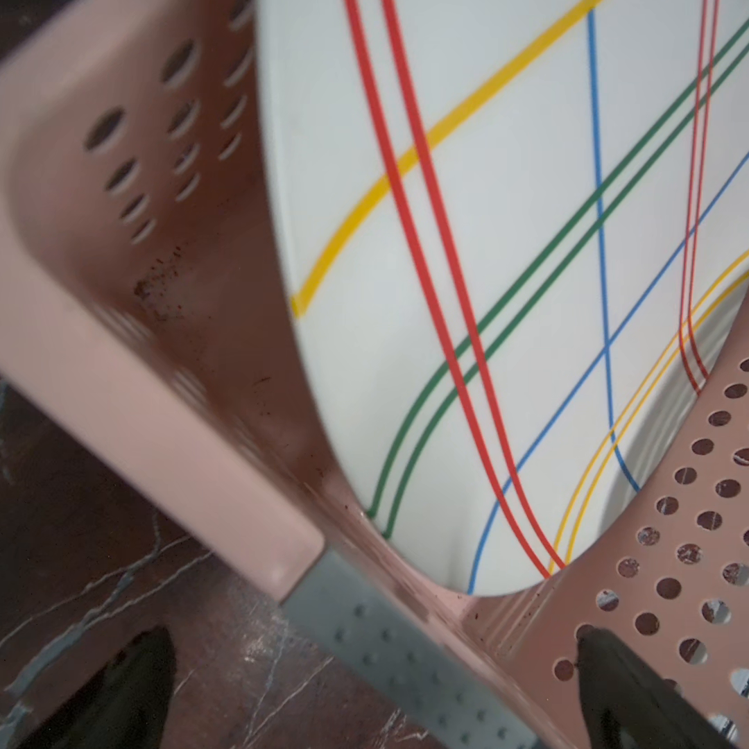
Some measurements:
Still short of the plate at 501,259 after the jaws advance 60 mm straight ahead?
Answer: No
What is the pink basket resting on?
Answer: It is resting on a dark brown, marble-look surface with pale veins.
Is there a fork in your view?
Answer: No, there's no fork in view.
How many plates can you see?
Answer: You can see one plate.
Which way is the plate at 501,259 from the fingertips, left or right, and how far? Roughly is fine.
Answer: 27 mm to the right
